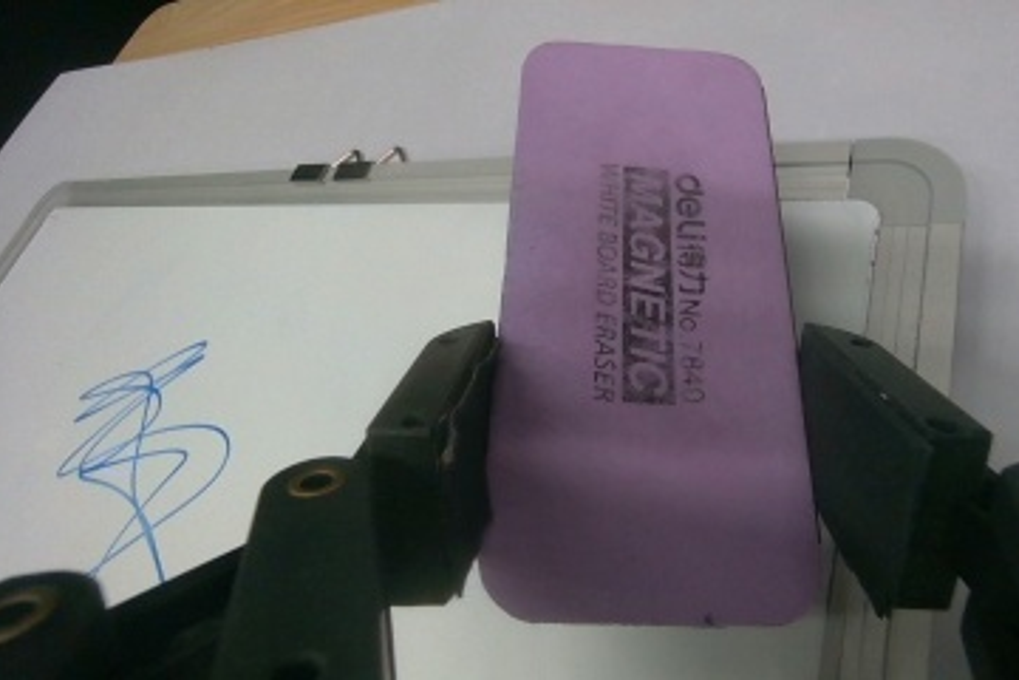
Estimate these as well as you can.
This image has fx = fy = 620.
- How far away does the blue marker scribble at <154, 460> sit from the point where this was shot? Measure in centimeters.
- 21.2 centimeters
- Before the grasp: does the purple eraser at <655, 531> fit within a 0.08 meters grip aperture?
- yes
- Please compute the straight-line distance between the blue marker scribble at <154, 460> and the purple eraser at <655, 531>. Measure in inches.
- 8.0 inches
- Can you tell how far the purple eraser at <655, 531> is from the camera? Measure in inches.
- 3.4 inches
